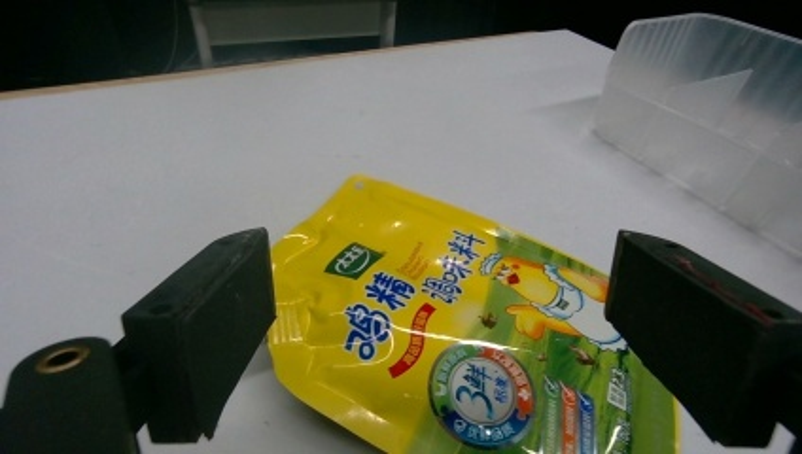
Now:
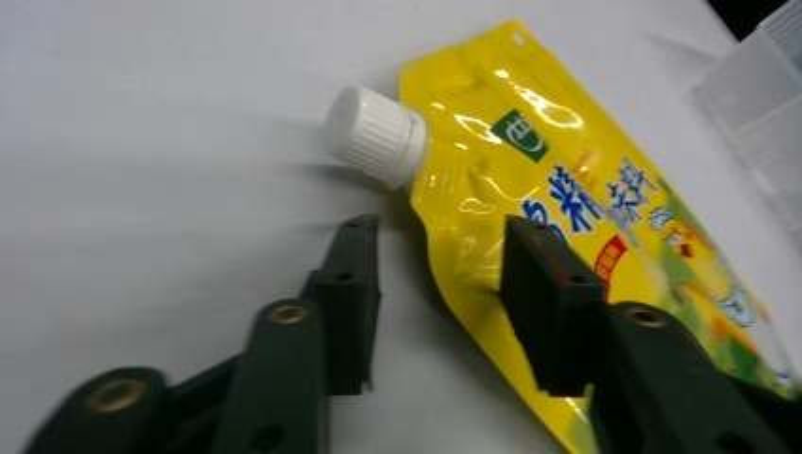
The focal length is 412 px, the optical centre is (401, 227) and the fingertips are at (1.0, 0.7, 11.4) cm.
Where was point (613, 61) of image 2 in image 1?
[501, 147]
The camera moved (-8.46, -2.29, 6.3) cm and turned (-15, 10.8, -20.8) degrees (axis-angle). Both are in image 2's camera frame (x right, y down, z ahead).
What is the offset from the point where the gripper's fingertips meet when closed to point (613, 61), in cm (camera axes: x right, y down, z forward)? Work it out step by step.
Match in image 1: (501, 147)
Lens distortion: small
Without the rotation = (501, 147) rotated by (15, -10.8, 20.8) degrees = (470, 64)
Parallax in x = 470 - 613 = -143 px
Pixels from centre = 470 - 401 = 69 px
Depth = (focal length * move right - pixels from centre * move ahead) / parallax = (412 * (-8.46) - 69 * 6.3) / (-143) = (-3485.52 - 434.7) / (-143) = -3920.22 / (-143) = 27.4 cm
Right of the camera: about 14.3 cm
Down from the camera: about -11.2 cm
Offset = (right, down, depth) - fingertips = (14.3, -11.2, 27.4) - (1.0, 0.7, 11.4) = (13.3, -11.9, 16.0) cm
If I closed now, would that point be between the fingertips? no
